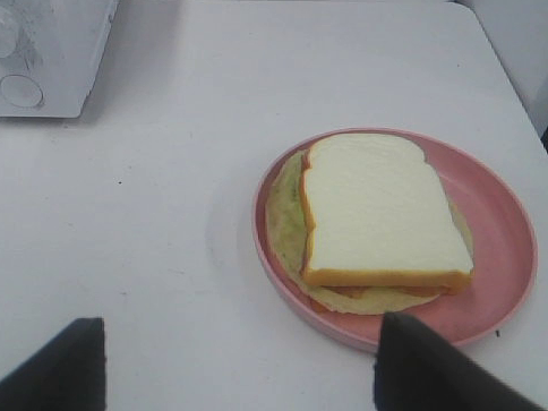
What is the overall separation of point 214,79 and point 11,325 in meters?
0.32

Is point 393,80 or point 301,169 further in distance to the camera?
point 393,80

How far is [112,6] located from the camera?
2.010 ft

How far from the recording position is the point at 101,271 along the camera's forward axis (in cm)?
42.4

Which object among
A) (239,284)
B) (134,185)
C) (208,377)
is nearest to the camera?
(208,377)

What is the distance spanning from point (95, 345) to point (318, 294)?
29.7 centimetres

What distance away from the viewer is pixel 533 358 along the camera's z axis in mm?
401

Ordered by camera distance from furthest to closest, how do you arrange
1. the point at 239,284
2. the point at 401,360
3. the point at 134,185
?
the point at 134,185 → the point at 239,284 → the point at 401,360

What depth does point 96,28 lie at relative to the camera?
1.786 ft

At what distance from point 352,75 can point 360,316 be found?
0.986 ft

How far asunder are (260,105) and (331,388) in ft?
0.97

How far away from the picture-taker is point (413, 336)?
0.351 feet

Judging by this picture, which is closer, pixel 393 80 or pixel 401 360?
pixel 401 360

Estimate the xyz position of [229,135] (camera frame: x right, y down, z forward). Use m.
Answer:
(-0.042, -0.066, 0.534)

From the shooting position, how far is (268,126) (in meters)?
0.55

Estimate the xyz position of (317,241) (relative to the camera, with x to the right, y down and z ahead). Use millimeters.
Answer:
(30, 25, 388)

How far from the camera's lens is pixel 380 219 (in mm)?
404

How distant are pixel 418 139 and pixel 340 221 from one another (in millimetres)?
141

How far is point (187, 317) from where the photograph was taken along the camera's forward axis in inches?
15.87

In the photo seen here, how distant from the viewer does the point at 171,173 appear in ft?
1.63

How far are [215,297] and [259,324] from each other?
3.9 cm

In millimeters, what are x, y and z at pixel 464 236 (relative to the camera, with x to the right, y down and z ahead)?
(143, 23, 437)

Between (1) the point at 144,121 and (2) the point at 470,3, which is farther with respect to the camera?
(2) the point at 470,3
